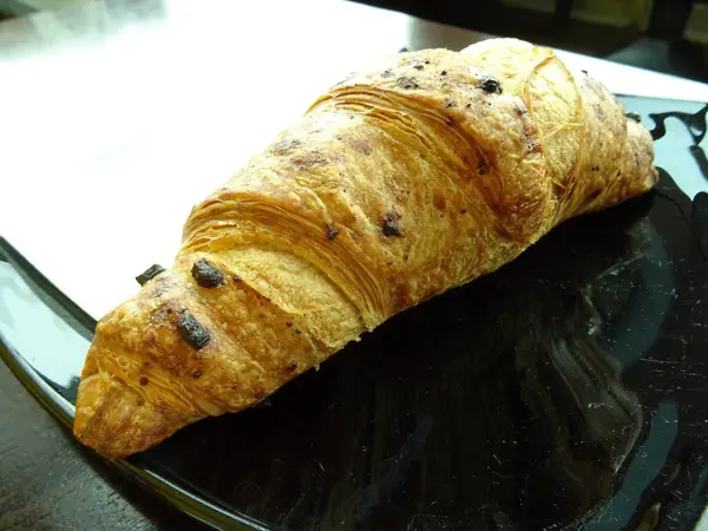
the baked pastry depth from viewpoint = 23.8 cm
